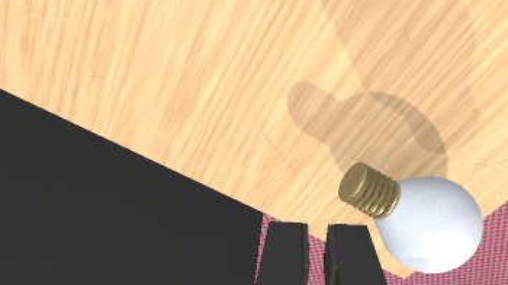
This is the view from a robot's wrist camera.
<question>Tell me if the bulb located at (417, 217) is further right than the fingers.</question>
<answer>Yes</answer>
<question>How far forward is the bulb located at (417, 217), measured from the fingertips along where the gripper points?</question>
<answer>3.4 in</answer>
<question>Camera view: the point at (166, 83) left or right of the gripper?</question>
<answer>Left</answer>
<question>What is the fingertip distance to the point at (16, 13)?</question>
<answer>8.2 in</answer>
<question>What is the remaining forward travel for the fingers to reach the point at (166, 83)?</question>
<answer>5.4 in</answer>
